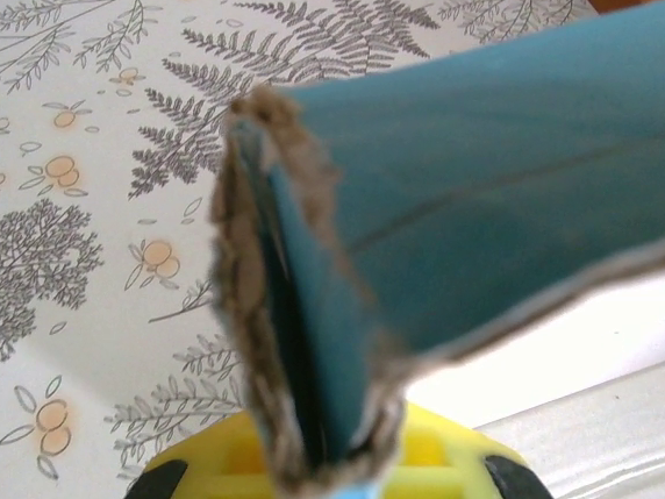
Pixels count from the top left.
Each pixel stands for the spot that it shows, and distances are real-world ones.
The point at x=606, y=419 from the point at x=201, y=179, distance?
16.3 cm
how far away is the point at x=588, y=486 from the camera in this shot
13.5 cm
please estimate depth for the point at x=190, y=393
14.6 cm
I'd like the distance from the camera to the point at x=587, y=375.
14.6 cm
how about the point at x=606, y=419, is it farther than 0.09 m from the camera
yep
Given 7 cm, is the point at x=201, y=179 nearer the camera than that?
nope
